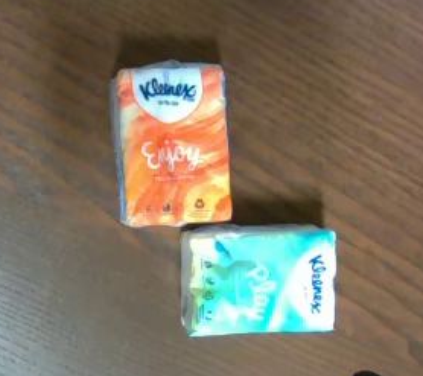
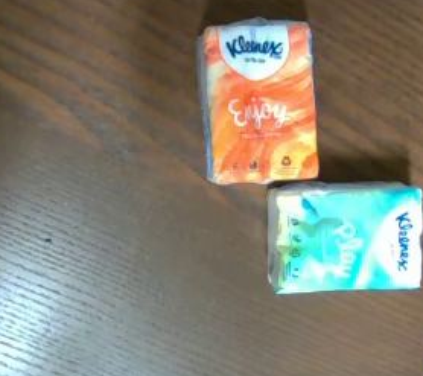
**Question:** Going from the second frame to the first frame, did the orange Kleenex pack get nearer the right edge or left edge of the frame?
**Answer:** left edge

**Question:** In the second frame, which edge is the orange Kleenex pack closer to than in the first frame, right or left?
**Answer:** right

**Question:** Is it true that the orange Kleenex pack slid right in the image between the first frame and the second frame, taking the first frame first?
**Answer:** yes

